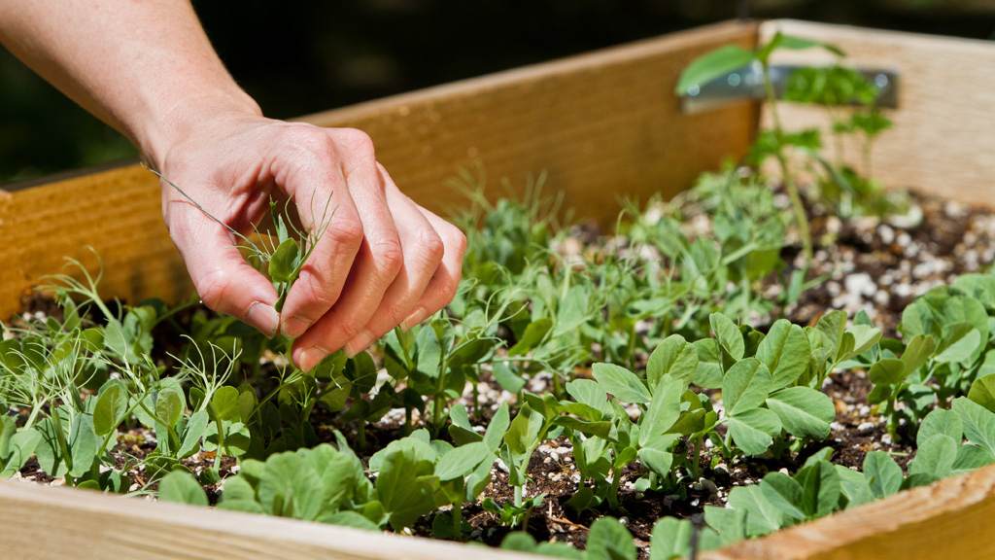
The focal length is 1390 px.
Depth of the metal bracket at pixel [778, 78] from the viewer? 1.01 m
